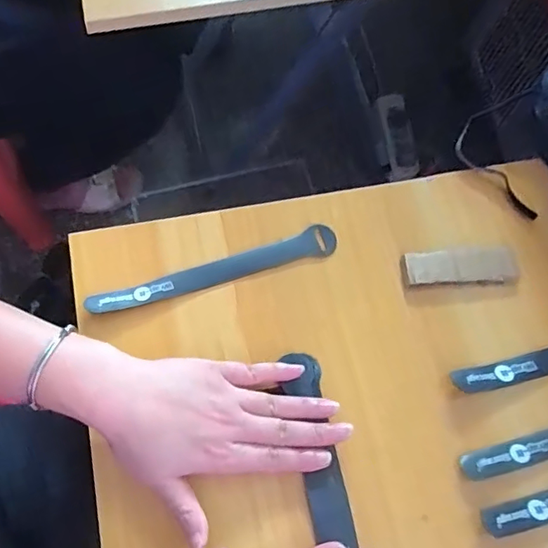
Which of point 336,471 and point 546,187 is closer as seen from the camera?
point 336,471

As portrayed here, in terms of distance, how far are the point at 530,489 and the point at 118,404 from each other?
28.5 centimetres

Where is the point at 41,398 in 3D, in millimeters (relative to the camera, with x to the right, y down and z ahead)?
(-142, 76, 289)

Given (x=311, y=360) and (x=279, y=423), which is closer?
(x=279, y=423)

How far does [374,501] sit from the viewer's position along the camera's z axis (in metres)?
0.35

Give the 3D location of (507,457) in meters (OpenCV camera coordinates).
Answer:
(0.161, 0.130, 0.368)

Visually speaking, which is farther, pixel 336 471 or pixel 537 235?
pixel 537 235

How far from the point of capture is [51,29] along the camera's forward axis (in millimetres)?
605

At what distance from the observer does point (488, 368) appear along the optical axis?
15.56 inches

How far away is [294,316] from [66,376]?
0.578 ft

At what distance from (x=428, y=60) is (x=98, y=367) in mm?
1043

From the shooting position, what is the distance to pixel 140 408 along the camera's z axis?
296mm

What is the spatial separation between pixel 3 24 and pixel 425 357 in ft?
1.96

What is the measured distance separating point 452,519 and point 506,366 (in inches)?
4.77

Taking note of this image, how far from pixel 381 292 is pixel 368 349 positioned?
47 millimetres

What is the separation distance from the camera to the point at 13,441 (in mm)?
374

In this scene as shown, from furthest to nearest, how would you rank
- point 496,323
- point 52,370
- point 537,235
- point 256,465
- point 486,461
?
point 537,235, point 496,323, point 486,461, point 256,465, point 52,370

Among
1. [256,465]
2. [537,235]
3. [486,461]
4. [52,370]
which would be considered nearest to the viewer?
[52,370]

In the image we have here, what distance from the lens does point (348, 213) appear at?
43.9 centimetres

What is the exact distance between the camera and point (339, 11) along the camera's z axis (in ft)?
3.43

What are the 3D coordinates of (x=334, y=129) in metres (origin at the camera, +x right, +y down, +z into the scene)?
(0.126, -0.313, 1.231)

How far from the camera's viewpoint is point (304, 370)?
1.212 ft

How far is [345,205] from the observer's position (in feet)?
1.45
